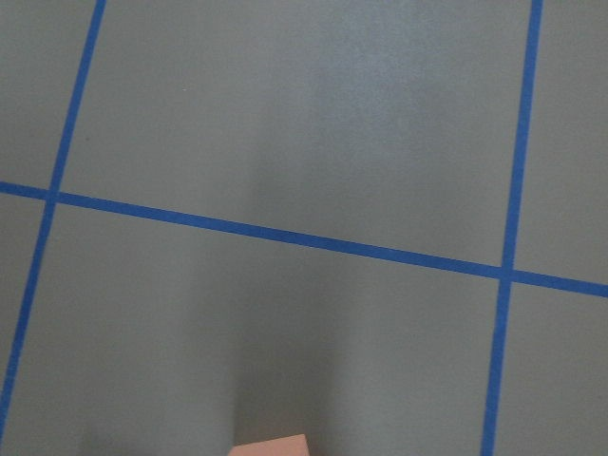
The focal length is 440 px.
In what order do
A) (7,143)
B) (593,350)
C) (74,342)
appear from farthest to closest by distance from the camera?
(7,143) > (74,342) > (593,350)

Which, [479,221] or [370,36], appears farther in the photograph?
[370,36]

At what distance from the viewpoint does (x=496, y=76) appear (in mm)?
382

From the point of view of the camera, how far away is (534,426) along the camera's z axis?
346 mm

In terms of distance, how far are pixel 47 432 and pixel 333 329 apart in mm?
259

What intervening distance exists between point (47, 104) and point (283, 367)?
0.32m

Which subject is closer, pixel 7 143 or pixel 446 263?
pixel 446 263

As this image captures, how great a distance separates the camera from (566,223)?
1.191 feet

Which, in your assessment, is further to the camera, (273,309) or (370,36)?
(370,36)

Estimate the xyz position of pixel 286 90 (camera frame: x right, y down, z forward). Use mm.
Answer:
(-16, -122, 394)

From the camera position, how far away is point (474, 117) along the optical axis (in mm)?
379

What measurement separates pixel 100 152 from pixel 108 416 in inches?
9.08

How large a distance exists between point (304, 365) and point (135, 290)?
16.0cm

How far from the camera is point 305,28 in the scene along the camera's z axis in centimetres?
40.0

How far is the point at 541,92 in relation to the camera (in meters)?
0.38

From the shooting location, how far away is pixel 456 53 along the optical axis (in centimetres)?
38.7

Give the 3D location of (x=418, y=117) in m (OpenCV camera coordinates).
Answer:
(0.100, -0.095, 0.383)

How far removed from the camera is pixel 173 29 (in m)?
0.41

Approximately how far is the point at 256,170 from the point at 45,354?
0.800ft

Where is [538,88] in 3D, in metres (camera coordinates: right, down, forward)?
(0.203, -0.119, 0.379)

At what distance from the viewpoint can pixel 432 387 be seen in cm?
35.5

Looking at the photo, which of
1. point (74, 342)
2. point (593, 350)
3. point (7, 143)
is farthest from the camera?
point (7, 143)

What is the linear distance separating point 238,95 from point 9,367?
31.2cm
